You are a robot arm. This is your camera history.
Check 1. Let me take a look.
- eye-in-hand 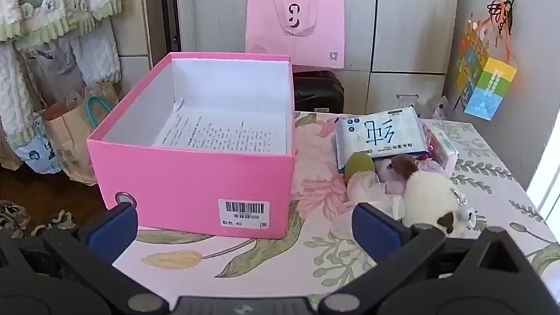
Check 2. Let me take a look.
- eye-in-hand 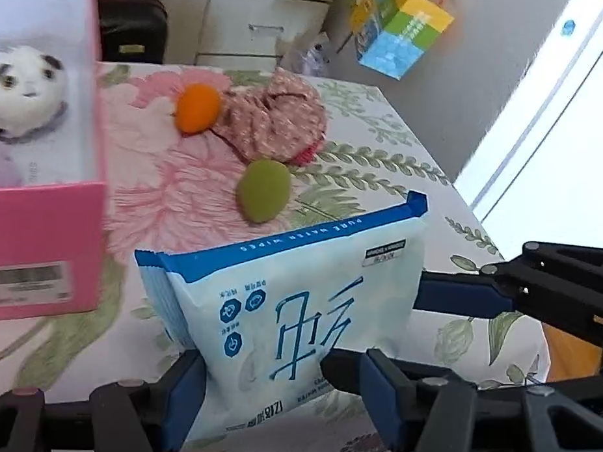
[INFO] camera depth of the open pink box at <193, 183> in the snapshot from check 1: 31 cm.
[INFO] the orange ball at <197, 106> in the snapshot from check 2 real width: 4 cm.
